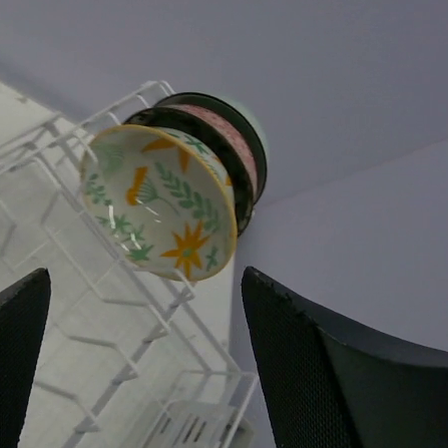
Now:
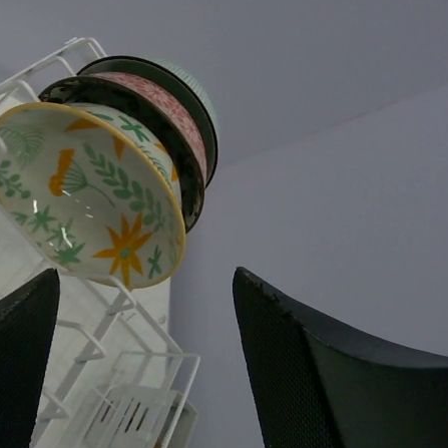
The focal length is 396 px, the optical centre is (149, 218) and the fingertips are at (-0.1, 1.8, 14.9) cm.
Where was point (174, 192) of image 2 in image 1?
[227, 194]
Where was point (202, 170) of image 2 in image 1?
[252, 180]
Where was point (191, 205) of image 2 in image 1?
[244, 212]
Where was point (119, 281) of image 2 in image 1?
[182, 274]
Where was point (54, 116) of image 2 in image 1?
[135, 137]
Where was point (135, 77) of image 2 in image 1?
[198, 107]
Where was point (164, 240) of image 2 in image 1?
[220, 239]
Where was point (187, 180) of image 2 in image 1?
[241, 194]
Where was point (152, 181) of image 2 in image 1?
[210, 187]
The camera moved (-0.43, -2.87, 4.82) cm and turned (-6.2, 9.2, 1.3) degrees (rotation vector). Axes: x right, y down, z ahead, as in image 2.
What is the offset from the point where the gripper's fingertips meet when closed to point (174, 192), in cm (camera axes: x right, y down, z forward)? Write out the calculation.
Same point in image 1: (227, 194)
Lens distortion: small
Without the rotation = (227, 194) rotated by (6.2, -9.2, -1.3) degrees = (162, 150)
Shift in y = 150 - 192 = -42 px
Pixels from centre = 150 - 218 = -68 px
Depth = (focal length * move down - pixels from centre * move ahead) / shift = (396 * (-2.87) - (-68) * 4.82) / (-42) = (-1136.52 - (-327.76)) / (-42) = -808.76 / (-42) = 19.3 cm
Right of the camera = (x - centre x) * depth / focal length = (174 - 149) * 19.3 / 396 = 1.2 cm
Down from the camera = (y - centre y) * depth / focal length = (192 - 218) * 19.3 / 396 = -1.3 cm
From the fingertips = (right, down, depth) - fingertips = (1.2, -1.3, 19.3) - (-0.1, 1.8, 14.9) = (1.3, -3.1, 4.4) cm
Between the fingers? no
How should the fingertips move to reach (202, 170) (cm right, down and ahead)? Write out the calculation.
Same point in image 1: (252, 180)
Lens distortion: small
Without the rotation = (252, 180) rotated by (6.2, -9.2, -1.3) degrees = (186, 136)
Shift in y = 136 - 170 = -34 px
Pixels from centre = 136 - 218 = -82 px
Depth = (focal length * move down - pixels from centre * move ahead) / shift = (396 * (-2.87) - (-82) * 4.82) / (-34) = (-1136.52 - (-395.24)) / (-34) = -741.28 / (-34) = 21.8 cm
Right of the camera = (x - centre x) * depth / focal length = (202 - 149) * 21.8 / 396 = 2.9 cm
Down from the camera = (y - centre y) * depth / focal length = (170 - 218) * 21.8 / 396 = -2.6 cm
From the fingertips = (right, down, depth) - fingertips = (2.9, -2.6, 21.8) - (-0.1, 1.8, 14.9) = (3.0, -4.4, 6.9) cm
Between the fingers? no
